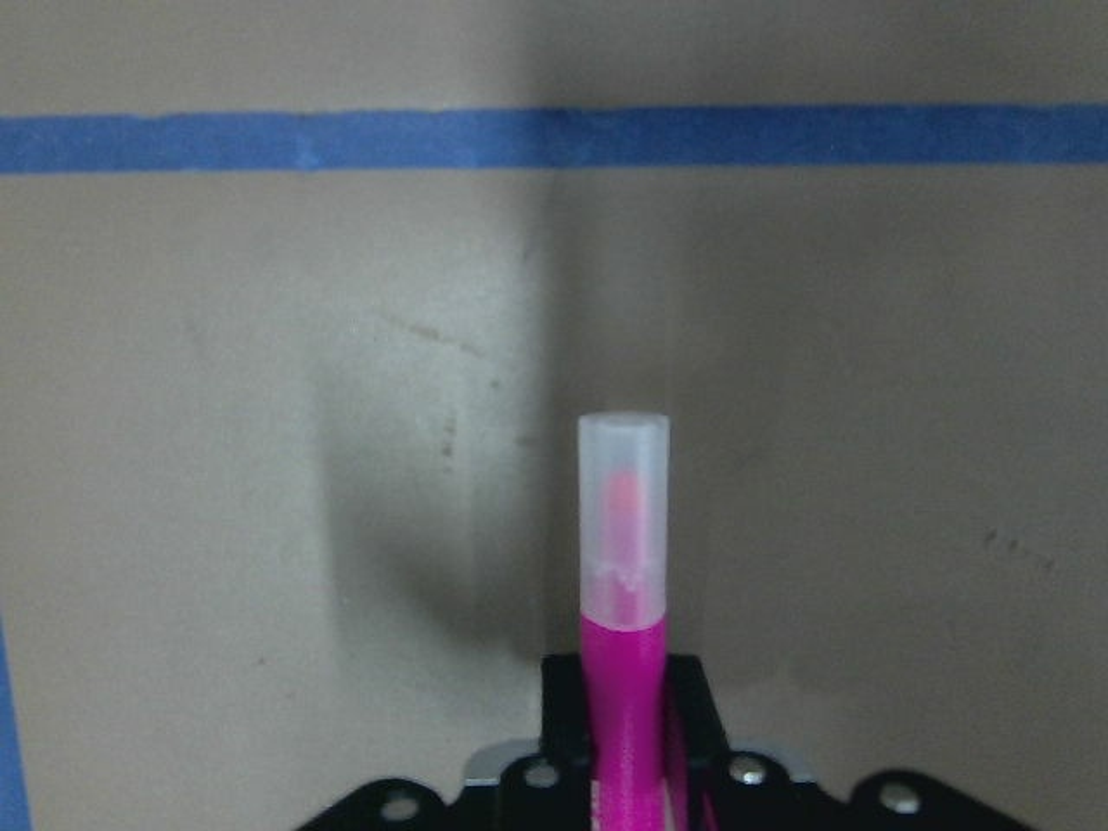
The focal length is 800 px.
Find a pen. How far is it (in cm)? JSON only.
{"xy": [620, 445], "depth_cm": 13.8}
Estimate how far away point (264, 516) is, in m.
0.158
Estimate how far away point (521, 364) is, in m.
0.151
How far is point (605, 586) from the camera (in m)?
0.141
